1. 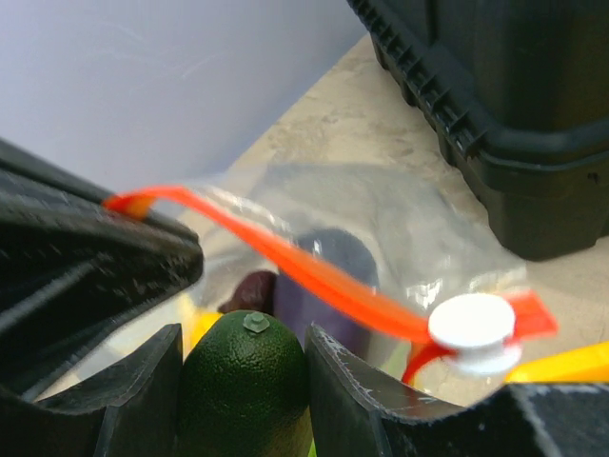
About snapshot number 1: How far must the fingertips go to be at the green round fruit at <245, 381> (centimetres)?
3.1 cm
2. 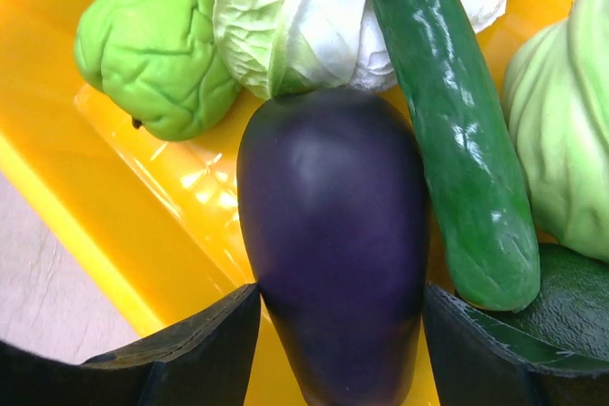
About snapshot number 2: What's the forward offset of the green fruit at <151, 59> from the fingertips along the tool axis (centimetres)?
6.3 cm
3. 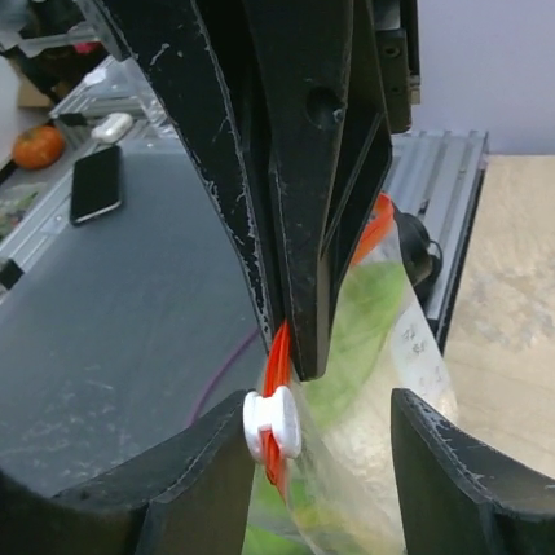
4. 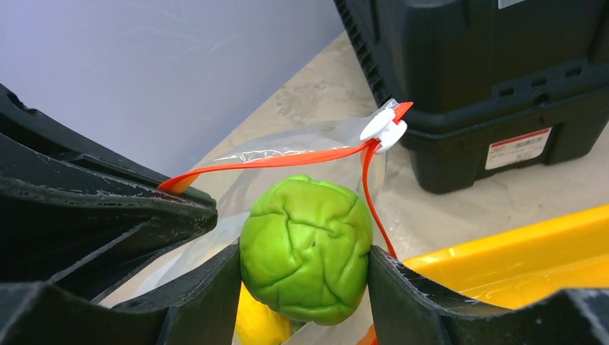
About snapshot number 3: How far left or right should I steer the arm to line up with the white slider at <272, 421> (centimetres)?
1.0 cm left
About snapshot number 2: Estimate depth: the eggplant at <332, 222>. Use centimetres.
12.1 cm
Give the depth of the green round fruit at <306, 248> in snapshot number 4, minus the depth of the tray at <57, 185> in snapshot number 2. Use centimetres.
-3.5 cm
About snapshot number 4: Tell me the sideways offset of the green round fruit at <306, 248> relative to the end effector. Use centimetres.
0.1 cm right
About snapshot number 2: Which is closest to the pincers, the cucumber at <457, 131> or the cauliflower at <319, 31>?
the cucumber
